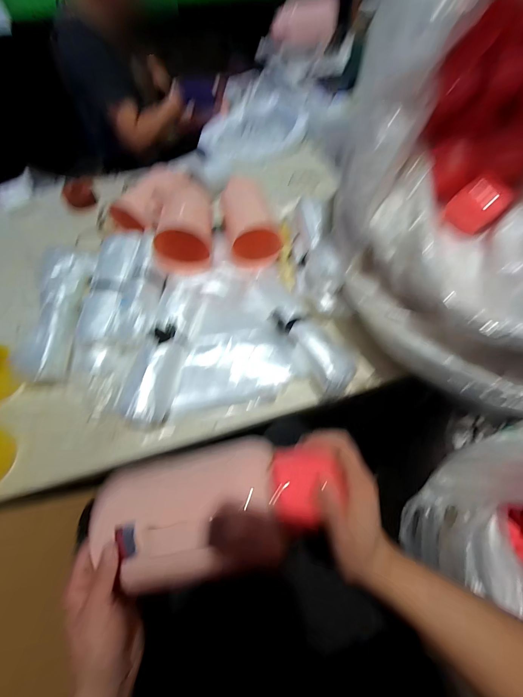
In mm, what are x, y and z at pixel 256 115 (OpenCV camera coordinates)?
(-20, -842, 1087)

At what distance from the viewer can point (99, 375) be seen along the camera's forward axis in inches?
23.54

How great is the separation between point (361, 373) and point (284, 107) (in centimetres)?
106.3

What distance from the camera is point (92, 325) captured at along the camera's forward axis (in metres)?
0.587

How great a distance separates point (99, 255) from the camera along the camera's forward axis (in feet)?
2.256

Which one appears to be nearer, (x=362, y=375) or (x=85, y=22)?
(x=362, y=375)

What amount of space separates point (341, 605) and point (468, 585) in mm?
171

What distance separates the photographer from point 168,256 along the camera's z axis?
67.0 cm

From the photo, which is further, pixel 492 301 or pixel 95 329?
pixel 95 329

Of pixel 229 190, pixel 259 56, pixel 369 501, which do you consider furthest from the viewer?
pixel 259 56

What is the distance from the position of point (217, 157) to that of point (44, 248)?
0.595 meters

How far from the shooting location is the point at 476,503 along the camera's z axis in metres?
0.444

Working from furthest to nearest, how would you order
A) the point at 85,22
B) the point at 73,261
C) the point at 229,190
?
the point at 85,22
the point at 229,190
the point at 73,261

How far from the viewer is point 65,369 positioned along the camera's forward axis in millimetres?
603

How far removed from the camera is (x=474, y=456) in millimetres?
457

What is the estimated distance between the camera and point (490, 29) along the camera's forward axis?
0.487 meters

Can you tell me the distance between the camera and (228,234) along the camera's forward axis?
74.7cm

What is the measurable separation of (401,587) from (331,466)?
0.126 m

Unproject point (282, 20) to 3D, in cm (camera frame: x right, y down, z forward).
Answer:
(7.6, -120.8, 110.8)

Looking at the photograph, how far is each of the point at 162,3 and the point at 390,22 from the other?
1.276 m

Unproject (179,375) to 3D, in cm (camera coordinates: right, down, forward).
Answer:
(-16.0, 5.2, 58.6)

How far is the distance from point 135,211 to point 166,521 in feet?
2.134

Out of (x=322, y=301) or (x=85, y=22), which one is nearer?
(x=322, y=301)
